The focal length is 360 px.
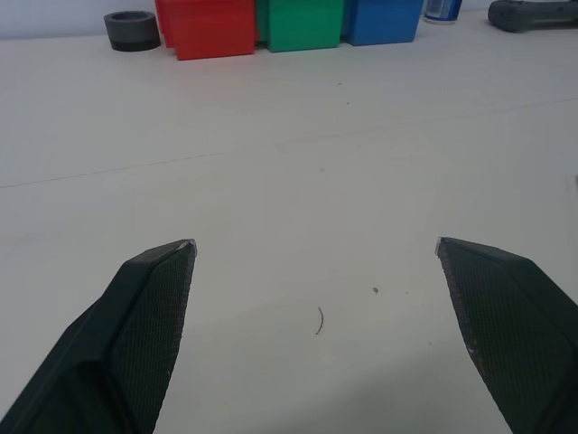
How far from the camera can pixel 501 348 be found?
74mm

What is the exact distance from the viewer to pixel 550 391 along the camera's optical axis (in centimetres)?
6.2

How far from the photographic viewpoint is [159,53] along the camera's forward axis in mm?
481

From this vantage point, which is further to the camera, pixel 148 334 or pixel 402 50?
pixel 402 50

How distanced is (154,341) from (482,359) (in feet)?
0.24

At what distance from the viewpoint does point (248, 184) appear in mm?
246

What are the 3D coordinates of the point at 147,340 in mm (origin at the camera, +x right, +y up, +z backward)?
(-28, -24, -70)

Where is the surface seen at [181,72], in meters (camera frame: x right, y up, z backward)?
(-0.129, 0.175, -0.425)

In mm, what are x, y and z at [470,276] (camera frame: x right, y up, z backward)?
(44, -14, -87)

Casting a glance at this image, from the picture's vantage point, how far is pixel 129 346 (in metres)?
0.06

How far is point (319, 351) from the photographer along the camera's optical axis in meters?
0.15

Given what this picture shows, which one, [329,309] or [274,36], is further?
[274,36]

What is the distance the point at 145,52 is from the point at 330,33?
0.828ft

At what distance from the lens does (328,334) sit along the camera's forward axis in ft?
0.51

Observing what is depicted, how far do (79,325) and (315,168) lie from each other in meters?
0.21

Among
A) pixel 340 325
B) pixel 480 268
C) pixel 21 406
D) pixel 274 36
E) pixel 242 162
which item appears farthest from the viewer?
pixel 274 36

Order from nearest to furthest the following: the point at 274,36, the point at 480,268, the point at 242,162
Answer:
the point at 480,268 < the point at 242,162 < the point at 274,36

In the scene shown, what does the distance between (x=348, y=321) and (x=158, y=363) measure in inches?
4.04

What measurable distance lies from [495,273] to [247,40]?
45.2 centimetres

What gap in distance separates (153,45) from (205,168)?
12.59 inches

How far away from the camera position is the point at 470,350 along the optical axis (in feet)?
0.29

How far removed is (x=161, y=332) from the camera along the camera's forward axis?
0.08 m

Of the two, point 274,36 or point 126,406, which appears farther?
point 274,36
